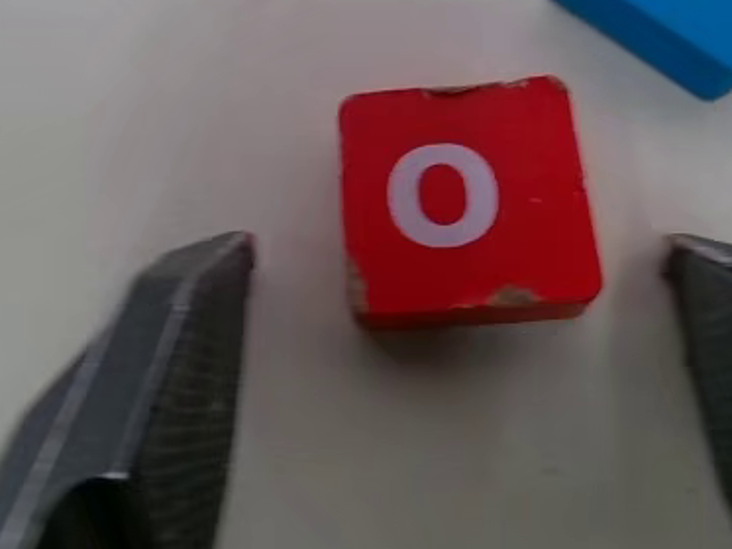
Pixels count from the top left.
Query: How far does the camera sit from pixel (150, 14) in inches? No need to be exact. Reply in plain English.
Result: Looks like 5 in.
Query: camera to pixel (181, 59) longer than camera to pixel (228, 524)? Answer yes or no.
Result: Yes
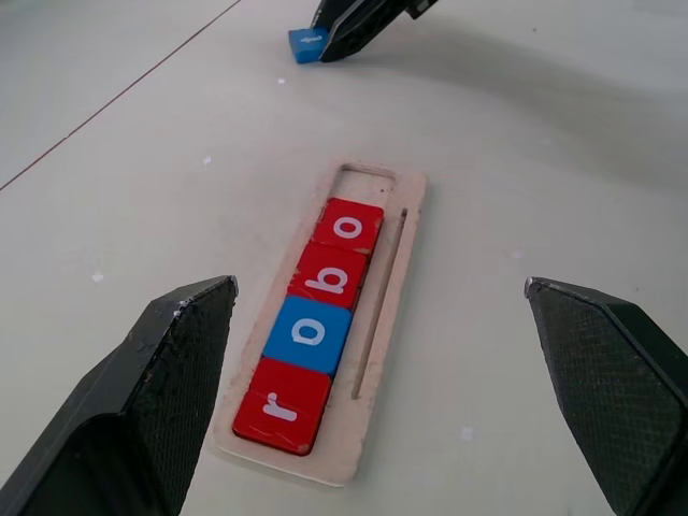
Query: How far does the camera sit from pixel (180, 45) in inches? No need to be exact. Reply in plain English.
Result: Looks like 13 in.
Query: camera to pixel (157, 405) longer than camera to pixel (366, 119)? Answer yes or no.
Result: No
